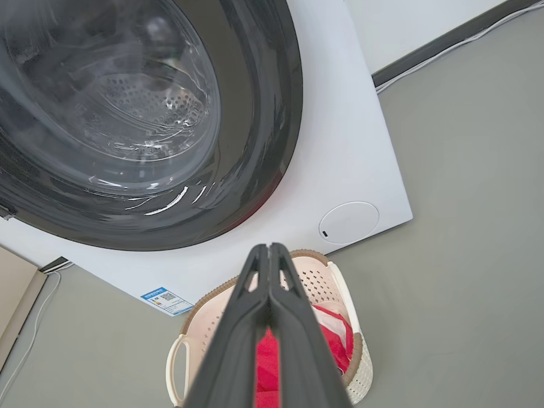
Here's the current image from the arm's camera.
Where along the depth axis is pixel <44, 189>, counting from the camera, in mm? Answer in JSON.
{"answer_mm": 424}
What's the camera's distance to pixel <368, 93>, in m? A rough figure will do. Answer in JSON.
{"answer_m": 0.38}
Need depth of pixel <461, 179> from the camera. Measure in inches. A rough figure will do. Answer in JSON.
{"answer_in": 22}
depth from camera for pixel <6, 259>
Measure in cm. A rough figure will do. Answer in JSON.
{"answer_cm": 118}
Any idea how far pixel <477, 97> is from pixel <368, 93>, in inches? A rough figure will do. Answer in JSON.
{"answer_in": 18}
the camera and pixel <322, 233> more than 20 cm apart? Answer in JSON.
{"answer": true}
